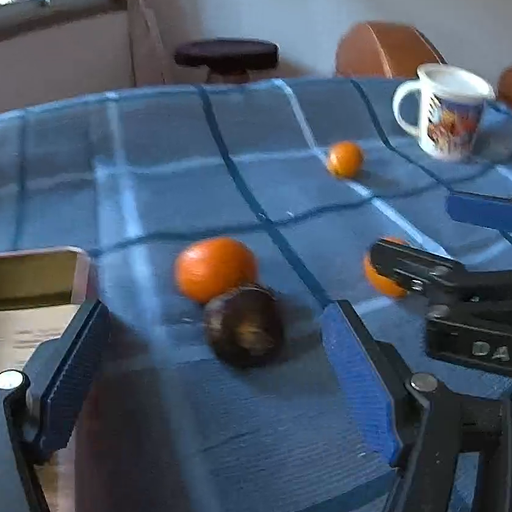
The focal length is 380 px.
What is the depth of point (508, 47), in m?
1.828
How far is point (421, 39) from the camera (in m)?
1.199
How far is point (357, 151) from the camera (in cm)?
34.5
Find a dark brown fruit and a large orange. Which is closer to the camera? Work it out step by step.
Dark brown fruit: pixel (244, 325), depth ≈ 17.8 cm
Large orange: pixel (215, 267), depth ≈ 20.4 cm
Compare the depths: 17.8 < 20.4
Closer: dark brown fruit
